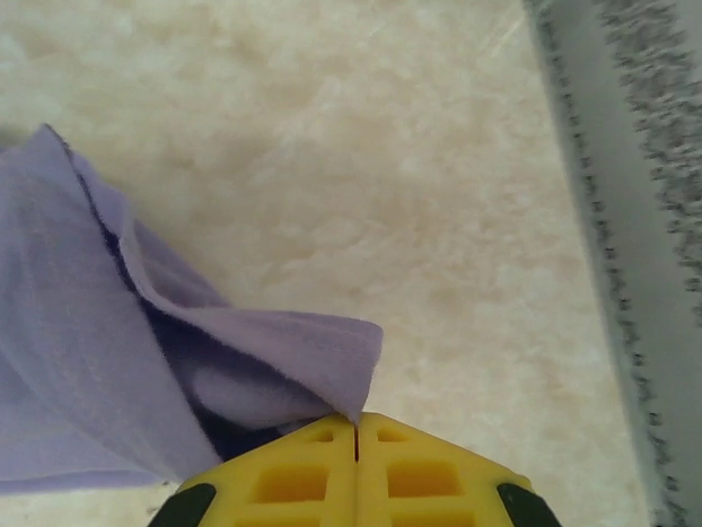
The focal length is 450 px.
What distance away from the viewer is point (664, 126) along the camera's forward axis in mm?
447

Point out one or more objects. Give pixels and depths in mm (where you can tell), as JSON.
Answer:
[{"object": "metal frame rail", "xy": [622, 219], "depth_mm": 488}, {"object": "t-shirt", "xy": [273, 354]}]

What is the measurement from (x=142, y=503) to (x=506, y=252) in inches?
13.70

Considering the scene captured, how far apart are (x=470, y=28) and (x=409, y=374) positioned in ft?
1.302

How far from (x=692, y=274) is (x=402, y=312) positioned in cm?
28.6

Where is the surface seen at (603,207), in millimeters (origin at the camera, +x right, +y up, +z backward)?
(293, 66, -513)

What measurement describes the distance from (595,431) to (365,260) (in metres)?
0.250

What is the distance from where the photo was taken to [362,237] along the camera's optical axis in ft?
1.230

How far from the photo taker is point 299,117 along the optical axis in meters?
0.396

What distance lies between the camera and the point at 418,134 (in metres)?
0.430

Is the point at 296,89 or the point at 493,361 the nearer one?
the point at 493,361

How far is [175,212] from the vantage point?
1.099 ft

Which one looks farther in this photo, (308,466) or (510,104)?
(510,104)

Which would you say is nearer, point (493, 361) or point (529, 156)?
point (493, 361)

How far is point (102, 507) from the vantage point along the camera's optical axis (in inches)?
10.30

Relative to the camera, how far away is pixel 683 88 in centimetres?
42.9

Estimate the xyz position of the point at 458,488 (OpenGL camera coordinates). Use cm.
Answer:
(1.6, -3.3, -6.5)

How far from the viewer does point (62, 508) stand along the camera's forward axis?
256 mm
